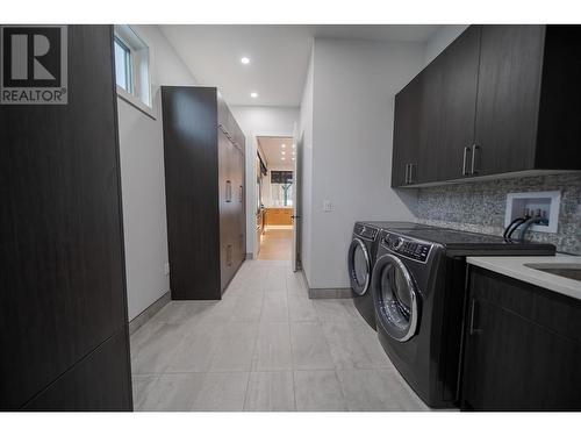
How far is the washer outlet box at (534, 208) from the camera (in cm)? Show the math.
Endpoints: (505, 212), (559, 212)
Actual size ≈ 32.5 cm
Size in pixels = 559 - 505 = 54 px
Focal length ≈ 220 px
Depth = focal length · actual size / size in pixels = 220 · 32.5 / 54 = 132.4 cm
